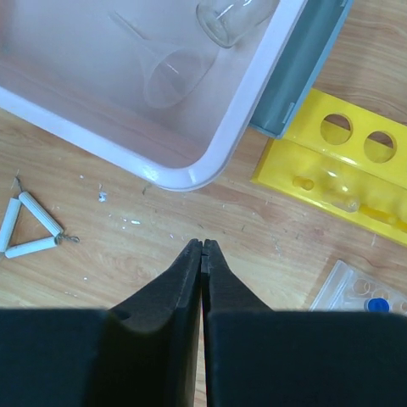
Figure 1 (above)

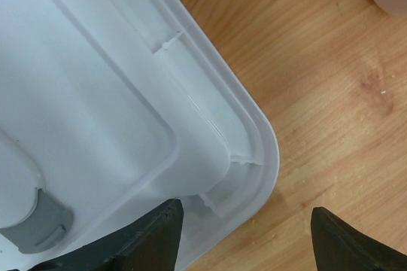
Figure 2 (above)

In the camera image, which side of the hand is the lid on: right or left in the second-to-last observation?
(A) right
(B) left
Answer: A
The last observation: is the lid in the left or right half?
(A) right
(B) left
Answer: B
